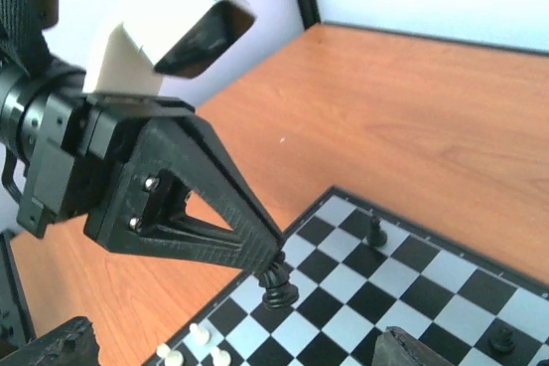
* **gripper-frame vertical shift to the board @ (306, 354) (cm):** down 18.9
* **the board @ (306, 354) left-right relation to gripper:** right
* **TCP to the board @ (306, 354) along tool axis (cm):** 16.3
